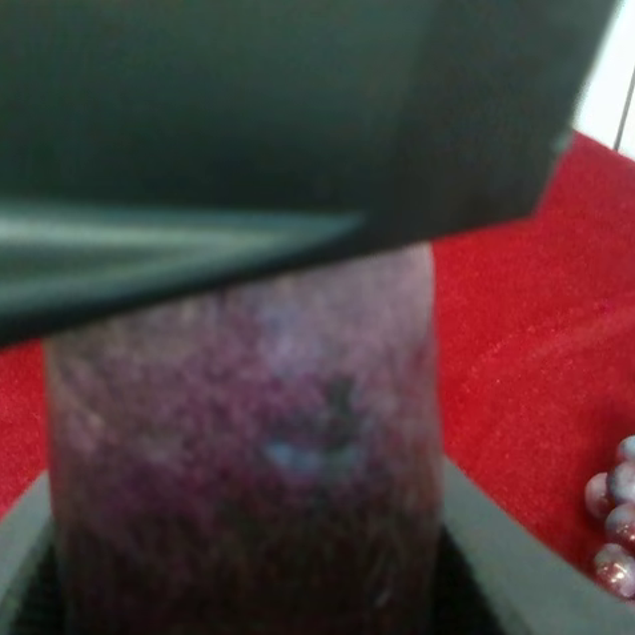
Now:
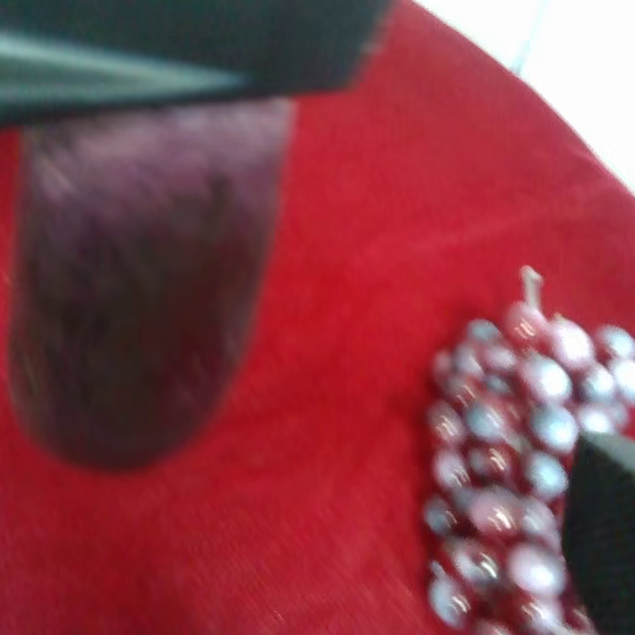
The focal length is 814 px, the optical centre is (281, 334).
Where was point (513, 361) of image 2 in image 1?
out of view
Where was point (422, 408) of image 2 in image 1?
[579, 543]
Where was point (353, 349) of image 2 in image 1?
[483, 476]
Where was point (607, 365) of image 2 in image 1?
out of view
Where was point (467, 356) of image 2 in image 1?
[630, 483]
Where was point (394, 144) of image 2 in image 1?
[496, 240]
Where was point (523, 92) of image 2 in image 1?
[632, 168]
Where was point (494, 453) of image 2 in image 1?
out of view
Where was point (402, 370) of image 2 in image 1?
[546, 497]
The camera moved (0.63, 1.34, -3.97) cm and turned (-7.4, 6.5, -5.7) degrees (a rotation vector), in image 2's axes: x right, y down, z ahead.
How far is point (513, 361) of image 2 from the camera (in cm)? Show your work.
Same point in image 1: out of view, so can't triangulate
Depth by eye ≈ 34.1 cm
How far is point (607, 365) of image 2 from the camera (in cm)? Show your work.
Same point in image 1: out of view, so can't triangulate
Depth by eye ≈ 35.3 cm
